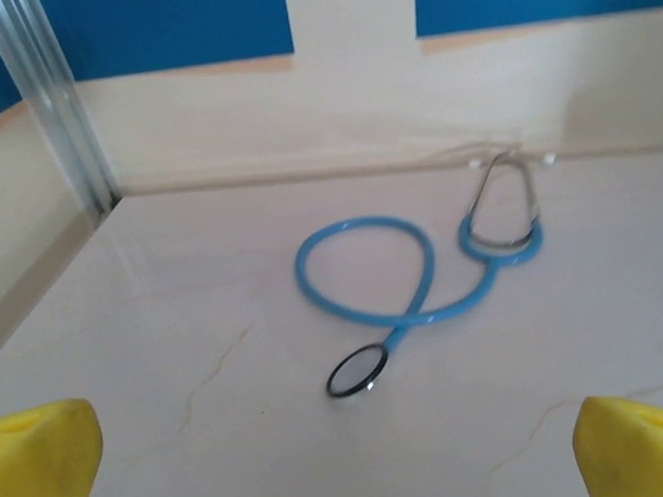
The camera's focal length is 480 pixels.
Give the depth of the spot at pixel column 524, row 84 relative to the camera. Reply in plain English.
Seen from the camera, the spot at pixel column 524, row 84 lies at a depth of 0.489 m.
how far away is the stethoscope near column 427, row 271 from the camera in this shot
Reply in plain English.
From the lens, the stethoscope near column 427, row 271 is about 0.379 m away.
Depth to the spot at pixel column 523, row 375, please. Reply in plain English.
The spot at pixel column 523, row 375 sits 0.294 m from the camera.
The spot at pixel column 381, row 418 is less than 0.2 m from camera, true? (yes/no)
no
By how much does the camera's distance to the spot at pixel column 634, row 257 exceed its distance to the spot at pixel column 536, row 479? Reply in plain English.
The range offset of the spot at pixel column 634, row 257 beyond the spot at pixel column 536, row 479 is 0.121 m.
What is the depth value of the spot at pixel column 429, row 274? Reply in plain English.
The camera sees the spot at pixel column 429, row 274 at a depth of 0.376 m.
